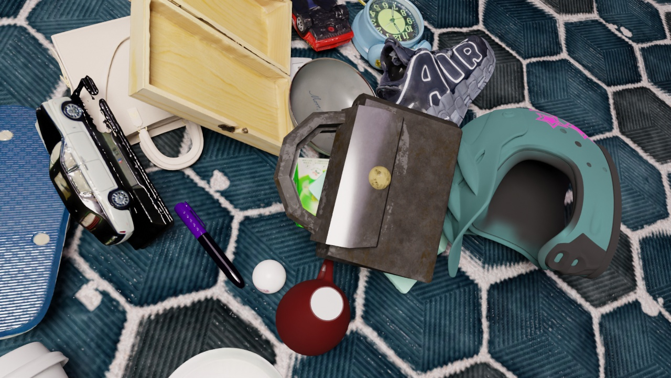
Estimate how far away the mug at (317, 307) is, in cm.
55.7
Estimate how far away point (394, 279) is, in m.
0.602
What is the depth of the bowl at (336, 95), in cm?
67.9
